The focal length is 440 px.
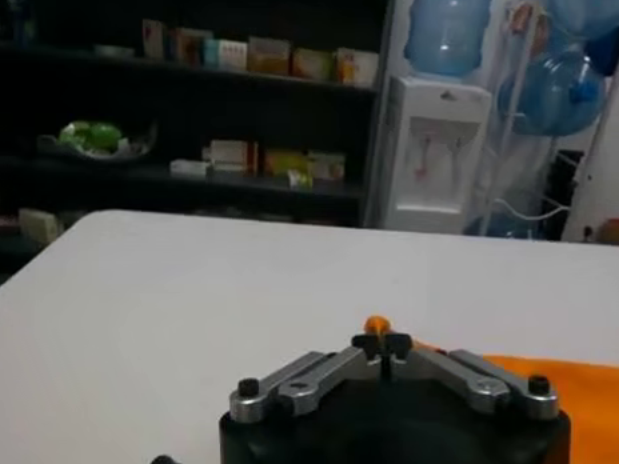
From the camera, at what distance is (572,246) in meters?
0.525

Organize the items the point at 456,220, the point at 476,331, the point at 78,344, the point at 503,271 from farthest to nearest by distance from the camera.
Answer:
the point at 456,220 > the point at 503,271 > the point at 476,331 > the point at 78,344

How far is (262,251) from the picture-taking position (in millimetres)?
463

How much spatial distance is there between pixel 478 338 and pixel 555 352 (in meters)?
0.063

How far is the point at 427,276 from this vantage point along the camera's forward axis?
43.7 cm

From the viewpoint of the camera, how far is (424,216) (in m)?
1.556

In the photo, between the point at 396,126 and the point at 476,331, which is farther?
the point at 396,126

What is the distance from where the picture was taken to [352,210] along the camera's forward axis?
1821 mm

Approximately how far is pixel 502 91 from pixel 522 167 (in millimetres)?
425

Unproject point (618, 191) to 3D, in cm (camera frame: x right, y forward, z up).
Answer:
(142.4, 186.6, 18.9)

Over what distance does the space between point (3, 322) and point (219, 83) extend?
1.530m

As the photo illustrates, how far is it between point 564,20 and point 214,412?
1.555m

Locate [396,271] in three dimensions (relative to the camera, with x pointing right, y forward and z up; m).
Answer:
(0.090, 0.442, -0.040)

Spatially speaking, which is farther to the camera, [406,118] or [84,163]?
[84,163]

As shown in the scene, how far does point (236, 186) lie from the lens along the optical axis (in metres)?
1.603

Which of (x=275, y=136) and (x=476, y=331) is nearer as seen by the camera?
(x=476, y=331)

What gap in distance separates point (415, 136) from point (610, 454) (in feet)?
4.224

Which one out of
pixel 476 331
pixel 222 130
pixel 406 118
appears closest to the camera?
pixel 476 331

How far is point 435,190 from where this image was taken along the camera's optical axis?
1532mm

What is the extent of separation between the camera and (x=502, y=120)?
1591mm

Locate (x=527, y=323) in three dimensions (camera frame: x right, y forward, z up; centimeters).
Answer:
(19.4, 37.0, -8.1)

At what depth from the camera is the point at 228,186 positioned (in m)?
1.603

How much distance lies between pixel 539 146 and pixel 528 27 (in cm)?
61.1
